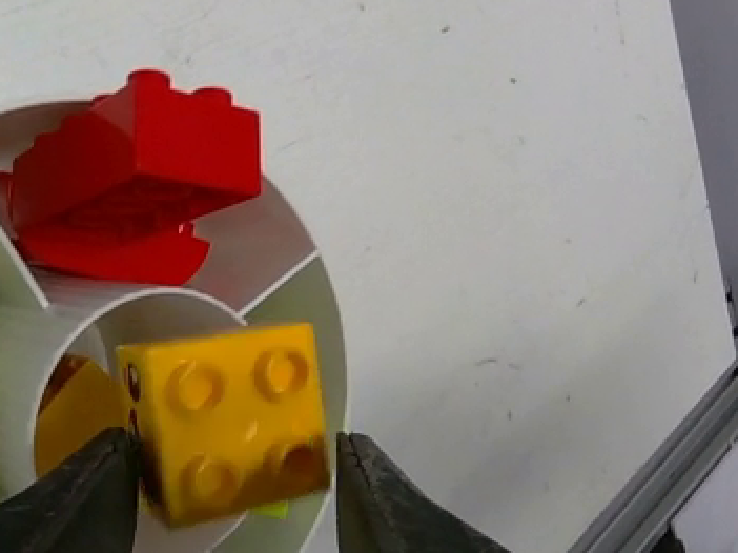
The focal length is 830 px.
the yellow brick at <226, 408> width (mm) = 32
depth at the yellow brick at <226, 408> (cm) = 14.0
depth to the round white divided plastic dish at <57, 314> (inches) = 6.9
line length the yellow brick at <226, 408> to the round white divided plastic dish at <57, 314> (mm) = 55
